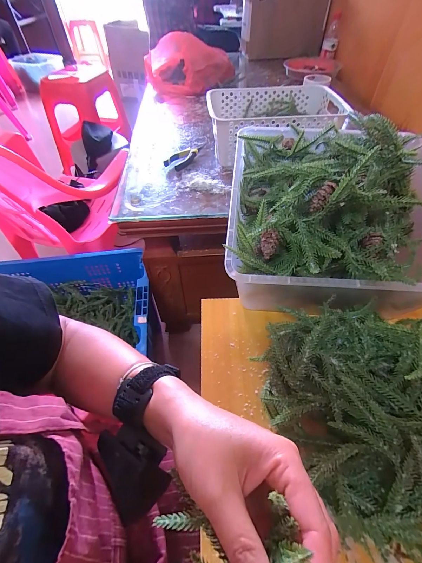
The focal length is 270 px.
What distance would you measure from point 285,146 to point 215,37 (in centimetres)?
210.1

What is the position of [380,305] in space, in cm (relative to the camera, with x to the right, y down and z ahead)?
(22.8, 3.2, 36.0)

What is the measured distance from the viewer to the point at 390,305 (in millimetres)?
360

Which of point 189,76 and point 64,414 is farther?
point 189,76

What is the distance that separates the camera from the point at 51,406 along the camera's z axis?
0.213 meters

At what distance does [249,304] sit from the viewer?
1.350 feet

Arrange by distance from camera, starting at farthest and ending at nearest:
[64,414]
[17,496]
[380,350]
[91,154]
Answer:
[91,154], [380,350], [64,414], [17,496]

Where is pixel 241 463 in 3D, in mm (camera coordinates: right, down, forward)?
(18, 109, 159)

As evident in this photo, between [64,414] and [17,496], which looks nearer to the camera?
[17,496]

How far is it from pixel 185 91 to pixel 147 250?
780 millimetres

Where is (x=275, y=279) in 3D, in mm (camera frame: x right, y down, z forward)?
(74, -2, 303)

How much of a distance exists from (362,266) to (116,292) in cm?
79.8

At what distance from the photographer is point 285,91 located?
0.701m

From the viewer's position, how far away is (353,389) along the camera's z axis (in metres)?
0.280

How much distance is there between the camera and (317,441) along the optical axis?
0.295 m

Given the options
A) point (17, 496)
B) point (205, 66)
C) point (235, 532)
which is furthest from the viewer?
point (205, 66)

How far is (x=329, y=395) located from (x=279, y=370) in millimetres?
63

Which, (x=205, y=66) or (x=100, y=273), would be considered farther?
(x=205, y=66)

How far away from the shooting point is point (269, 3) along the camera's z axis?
1.383 meters

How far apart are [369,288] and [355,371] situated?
0.094m

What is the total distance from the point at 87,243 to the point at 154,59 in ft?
2.998

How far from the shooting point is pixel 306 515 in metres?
0.135

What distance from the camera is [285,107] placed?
0.658 meters
